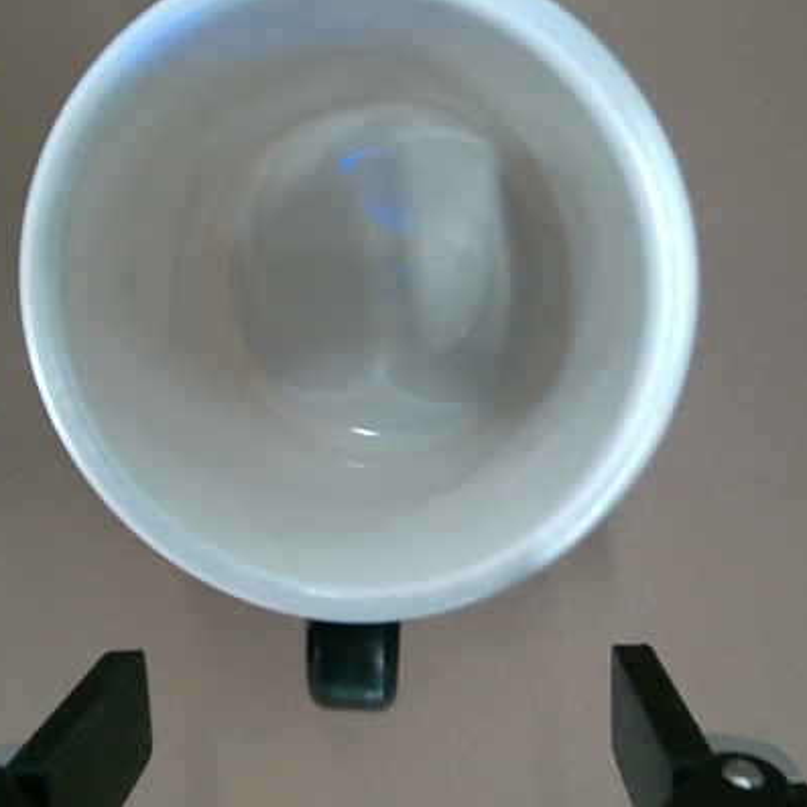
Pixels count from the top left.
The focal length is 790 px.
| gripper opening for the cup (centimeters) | 9.7 |
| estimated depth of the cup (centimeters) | 19.1 |
